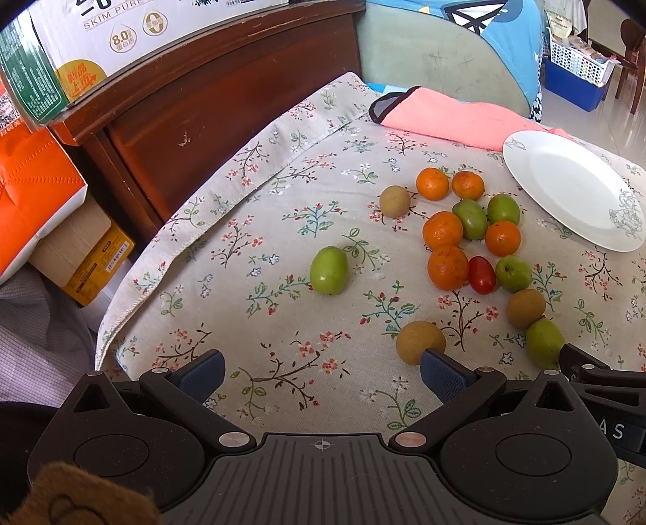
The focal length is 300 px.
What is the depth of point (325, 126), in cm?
36.4
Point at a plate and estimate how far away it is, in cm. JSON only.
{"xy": [570, 183], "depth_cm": 24.9}
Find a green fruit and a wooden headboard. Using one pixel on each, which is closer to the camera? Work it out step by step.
Green fruit: at (328, 270), depth ~ 20.9 cm
Wooden headboard: at (156, 132), depth ~ 23.4 cm
Depths: 20.9 < 23.4
Closer: green fruit
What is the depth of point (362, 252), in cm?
24.3
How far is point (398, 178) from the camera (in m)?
0.286
